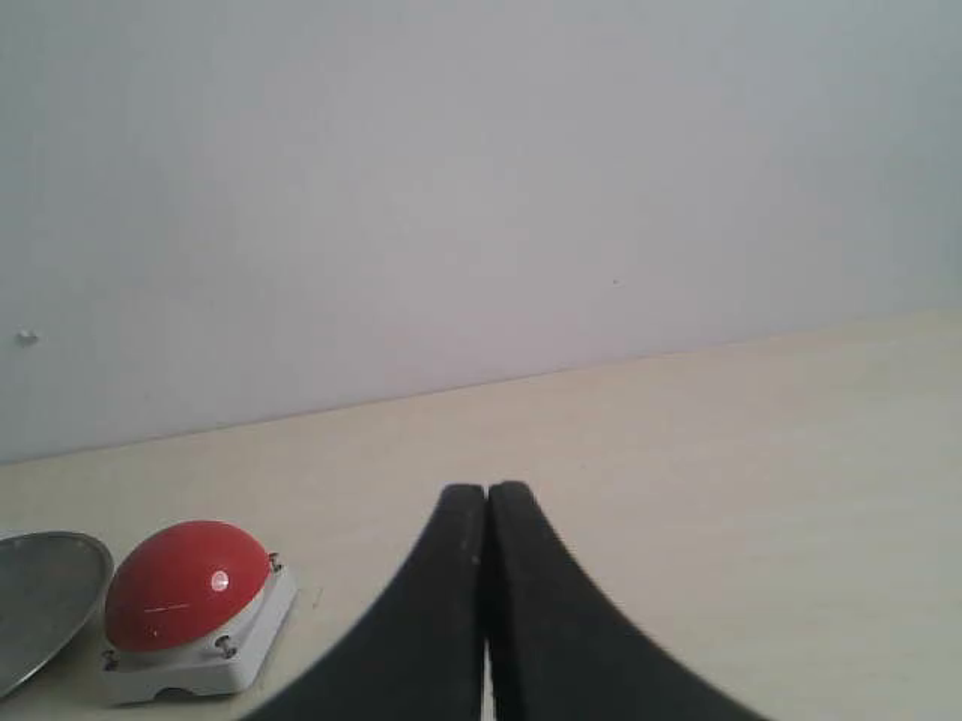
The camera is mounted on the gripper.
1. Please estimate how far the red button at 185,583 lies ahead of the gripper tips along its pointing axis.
Approx. 234 mm
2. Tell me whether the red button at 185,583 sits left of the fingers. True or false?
True
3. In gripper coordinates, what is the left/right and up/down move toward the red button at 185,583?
Left by 158 mm / down by 197 mm
